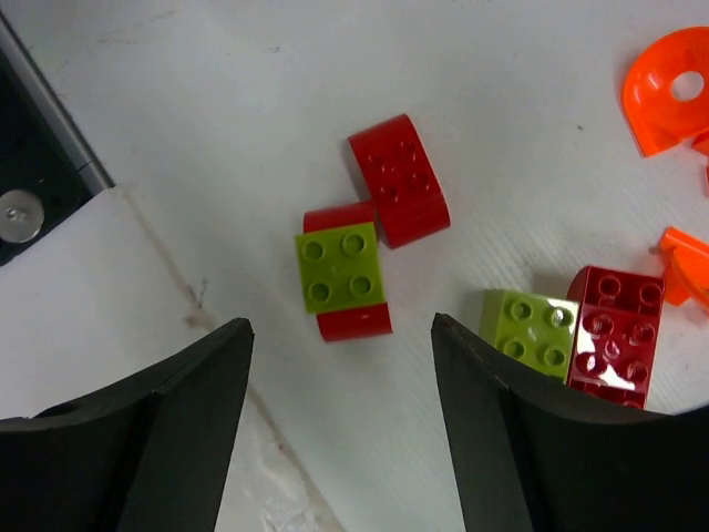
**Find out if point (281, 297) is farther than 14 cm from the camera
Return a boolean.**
True

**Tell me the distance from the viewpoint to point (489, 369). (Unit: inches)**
Approximately 3.7 in

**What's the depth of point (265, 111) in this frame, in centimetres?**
Approximately 23.4 cm

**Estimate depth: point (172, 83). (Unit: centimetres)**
Approximately 24.0 cm

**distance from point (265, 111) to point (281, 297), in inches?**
Approximately 3.9 in

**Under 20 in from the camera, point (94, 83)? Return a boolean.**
True

